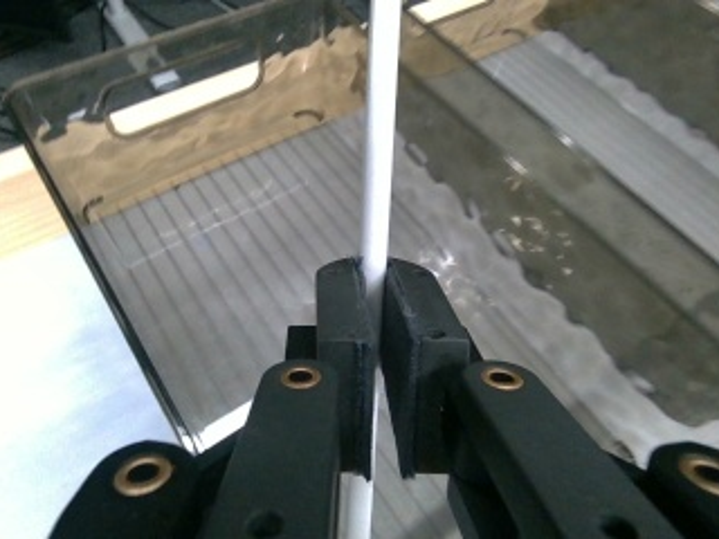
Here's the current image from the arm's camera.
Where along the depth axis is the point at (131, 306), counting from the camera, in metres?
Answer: That's 0.228m.
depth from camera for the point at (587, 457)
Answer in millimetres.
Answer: Its depth is about 57mm.
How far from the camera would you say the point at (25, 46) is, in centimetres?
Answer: Roughly 128.6cm.
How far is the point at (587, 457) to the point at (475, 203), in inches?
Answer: About 7.1in apart.
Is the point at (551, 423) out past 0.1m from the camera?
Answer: no
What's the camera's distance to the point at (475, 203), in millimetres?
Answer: It's roughly 227mm from the lens.
